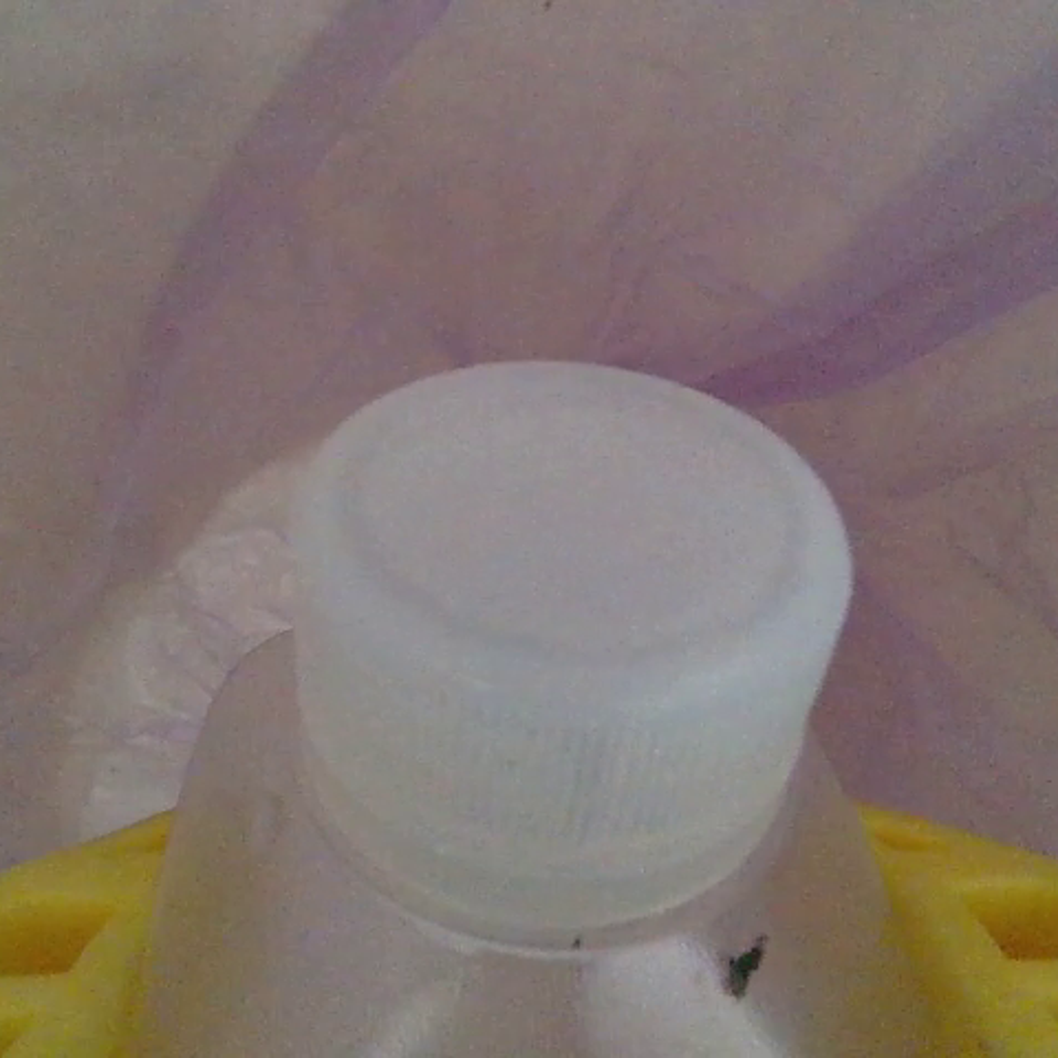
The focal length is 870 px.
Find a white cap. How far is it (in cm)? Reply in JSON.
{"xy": [576, 585], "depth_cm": 6.0}
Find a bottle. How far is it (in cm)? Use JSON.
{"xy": [521, 810], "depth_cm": 5.9}
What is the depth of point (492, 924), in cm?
6.3
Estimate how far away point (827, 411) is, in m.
0.157
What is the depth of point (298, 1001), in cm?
6.1
